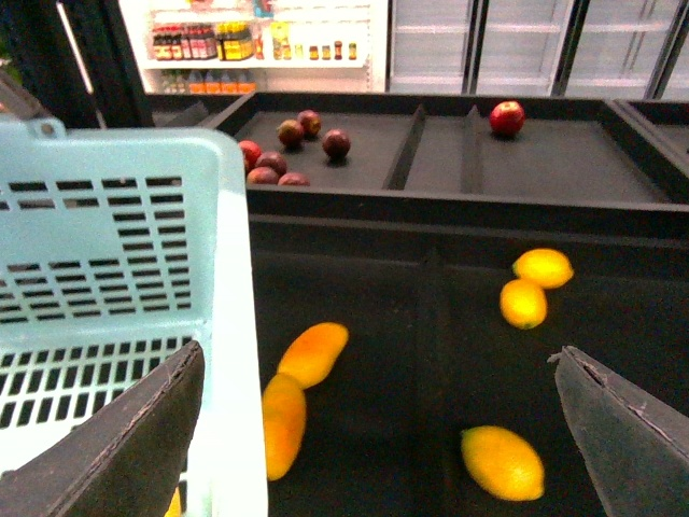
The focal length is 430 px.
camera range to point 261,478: 0.154 meters.
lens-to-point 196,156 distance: 0.304 meters.
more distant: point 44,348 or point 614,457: Point 44,348.
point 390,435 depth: 0.509 meters.
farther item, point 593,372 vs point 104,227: Point 104,227.
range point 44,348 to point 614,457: 0.444 meters.
